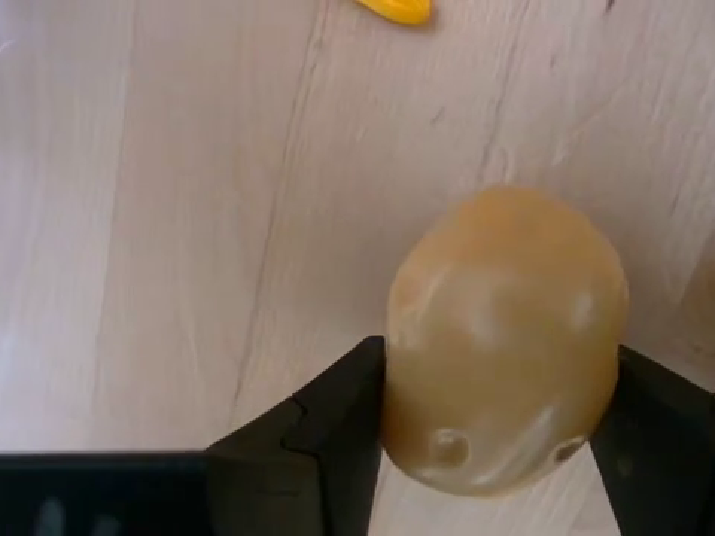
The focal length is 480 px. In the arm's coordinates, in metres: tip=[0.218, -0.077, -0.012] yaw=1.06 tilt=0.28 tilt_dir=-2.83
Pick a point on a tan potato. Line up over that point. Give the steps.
Tan potato: pixel (505, 341)
Where the gripper would land: (472, 356)
Offset right in the picture ≈ 0.009 m
Offset up in the picture ≈ 0.014 m
Picture right, in the arm's axes = (cos(yaw), sin(yaw)) = (cos(1.06), sin(1.06)) = (0.489, 0.872)
Picture up, in the arm's axes = (-sin(yaw), cos(yaw)) = (-0.872, 0.489)
Move = offset right × picture right + offset up × picture up = 0.009 × (0.489, 0.872) + 0.014 × (-0.872, 0.489) = (-0.008, 0.015) m
Goal = tip + move = (0.218, -0.077) + (-0.008, 0.015) = (0.210, -0.062) m
Distance to move = √((-0.008)² + 0.015²) = 0.017 m
Lined up to begin with (within 0.02 m)? 0.017 < 0.02, so yes
